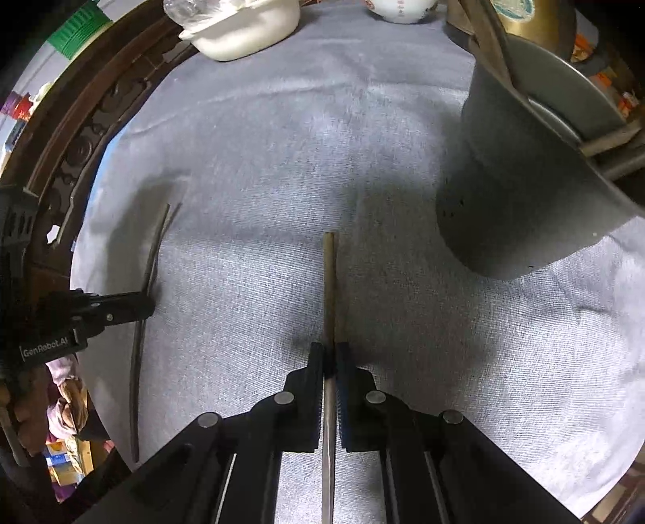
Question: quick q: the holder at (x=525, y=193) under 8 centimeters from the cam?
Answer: Yes

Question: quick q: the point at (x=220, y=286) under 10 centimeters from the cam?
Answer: No

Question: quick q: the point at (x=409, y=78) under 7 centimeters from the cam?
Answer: No

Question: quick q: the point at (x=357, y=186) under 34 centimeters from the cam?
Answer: Yes

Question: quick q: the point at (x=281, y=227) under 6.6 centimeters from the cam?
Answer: No

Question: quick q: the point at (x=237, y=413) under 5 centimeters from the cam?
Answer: No

